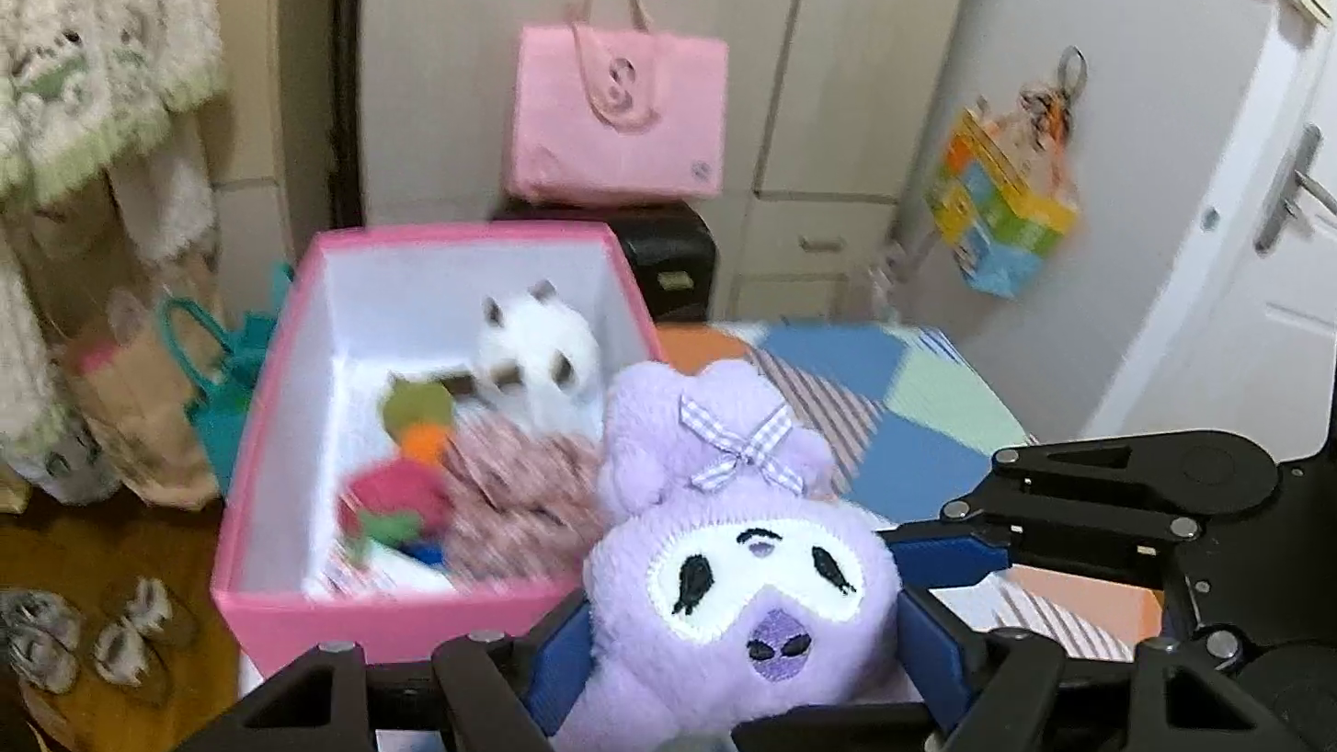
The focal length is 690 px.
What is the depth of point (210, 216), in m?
0.859
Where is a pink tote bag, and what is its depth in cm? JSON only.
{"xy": [621, 114], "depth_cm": 89.4}
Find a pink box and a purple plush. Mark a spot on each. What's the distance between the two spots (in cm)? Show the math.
Pink box: at (380, 301), depth ≈ 40.9 cm
Purple plush: at (743, 599), depth ≈ 13.3 cm
Offset in the image plane ≈ 27.5 cm
Depth offset = 40.9 − 13.3 = 27.6 cm
Total distance = √(offset in the image plane² + depth offset²) = √(27.5² + 27.6²) = 39.0 cm
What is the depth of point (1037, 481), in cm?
19.5
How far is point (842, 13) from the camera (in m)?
1.007
